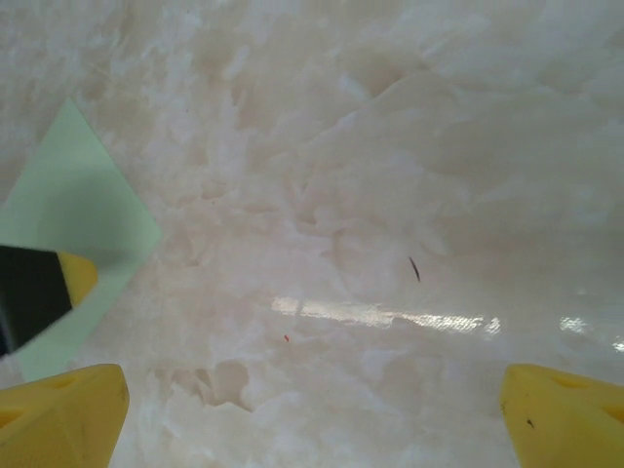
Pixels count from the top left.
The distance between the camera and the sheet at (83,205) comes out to 303mm.
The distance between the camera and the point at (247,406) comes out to 213mm.
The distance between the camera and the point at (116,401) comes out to 90mm.
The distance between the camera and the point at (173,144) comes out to 267mm.
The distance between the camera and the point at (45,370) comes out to 297mm.
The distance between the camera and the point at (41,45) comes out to 366mm.
